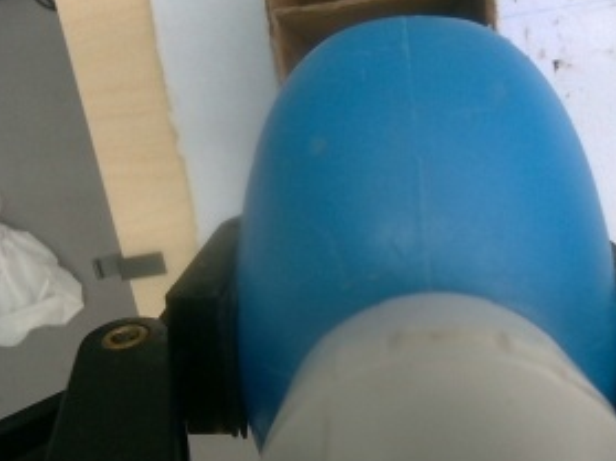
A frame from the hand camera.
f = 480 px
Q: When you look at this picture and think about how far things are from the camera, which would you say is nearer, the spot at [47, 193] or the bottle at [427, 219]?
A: The bottle at [427, 219] is closer to the camera.
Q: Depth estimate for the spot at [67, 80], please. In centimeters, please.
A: 111.9 cm.
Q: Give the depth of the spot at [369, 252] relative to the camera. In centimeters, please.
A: Depth: 6.9 cm.
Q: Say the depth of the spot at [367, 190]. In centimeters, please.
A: Close to 7.1 cm.
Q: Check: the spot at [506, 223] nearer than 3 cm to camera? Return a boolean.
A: False
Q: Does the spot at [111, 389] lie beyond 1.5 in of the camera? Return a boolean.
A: True
